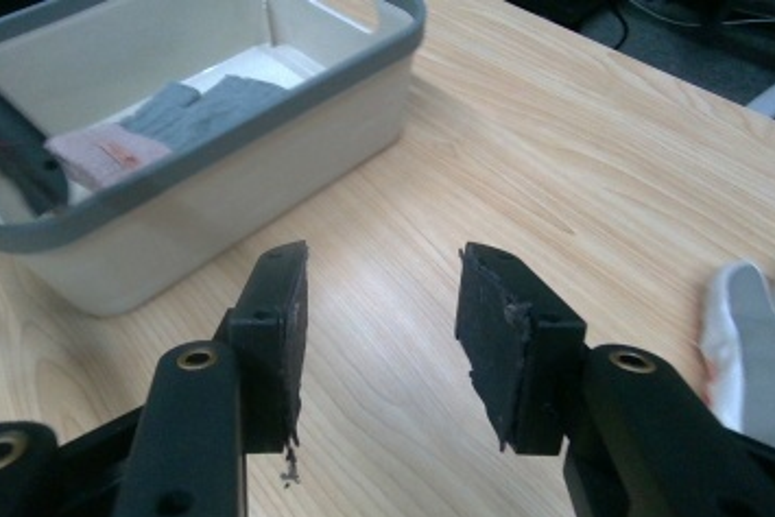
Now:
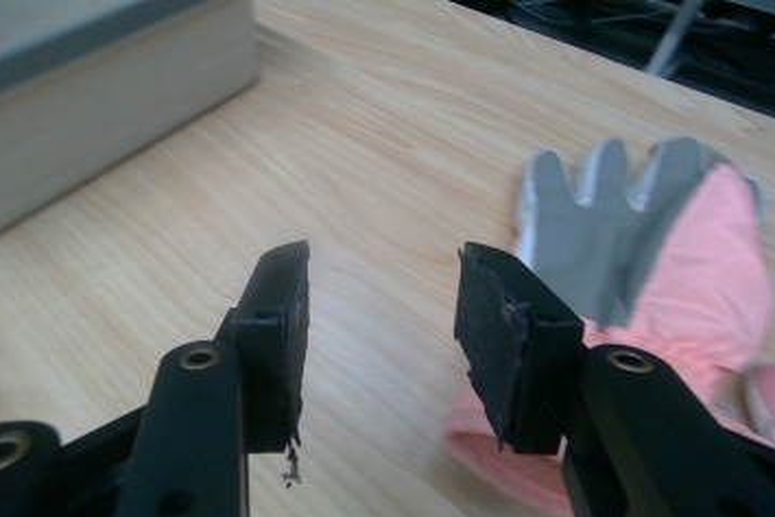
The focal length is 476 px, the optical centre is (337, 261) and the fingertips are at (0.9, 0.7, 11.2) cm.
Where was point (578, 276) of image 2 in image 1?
out of view
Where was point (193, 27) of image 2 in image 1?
[357, 96]
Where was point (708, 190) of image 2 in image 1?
out of view
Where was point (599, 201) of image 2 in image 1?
out of view
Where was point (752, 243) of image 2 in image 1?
out of view
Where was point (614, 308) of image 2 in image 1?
out of view
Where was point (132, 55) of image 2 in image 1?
[298, 130]
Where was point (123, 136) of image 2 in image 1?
[274, 201]
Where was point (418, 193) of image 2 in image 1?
[582, 291]
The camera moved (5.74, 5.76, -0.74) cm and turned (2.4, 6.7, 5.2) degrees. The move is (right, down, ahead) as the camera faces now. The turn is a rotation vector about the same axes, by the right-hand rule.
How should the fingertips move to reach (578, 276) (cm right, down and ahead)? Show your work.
In image 1: out of view, so can't triangulate
Estimated depth ≈ 20.0 cm
Right of the camera = (x − centre x) × depth / focal length = (578 − 337) × 20.0 / 476 = 10.1 cm
Down from the camera = (y − centre y) × depth / focal length = (276 − 261) × 20.0 / 476 = 0.6 cm
From the fingertips = (right, down, depth) − fingertips = (10.1, 0.6, 20.0) − (0.9, 0.7, 11.2) = (9.2, -0.1, 8.8) cm
Is that point where the fingertips would close? no
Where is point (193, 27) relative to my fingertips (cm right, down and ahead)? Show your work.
In image 1: (357, 96)
Lens distortion: small
Without the rotation = (357, 96) rotated by (-2.4, -6.7, -5.2) degrees = (287, 119)
Shift in x = 287 − 193 = 94 px
Pixels from centre = 287 − 337 = -50 px
Depth = (focal length × move right − pixels from centre × move ahead) / shift = (476 × 5.74 − (-50) × (-0.74)) / 94 = (2732.24 − 37) / 94 = 2695.24 / 94 = 28.7 cm
Right of the camera = (x − centre x) × depth / focal length = (193 − 337) × 28.7 / 476 = -8.7 cm
Down from the camera = (y − centre y) × depth / focal length = (27 − 261) × 28.7 / 476 = -14.1 cm
From the fingertips = (right, down, depth) − fingertips = (-8.7, -14.1, 28.7) − (0.9, 0.7, 11.2) = (-9.6, -14.8, 17.5) cm
Is that point where the fingertips would close? no
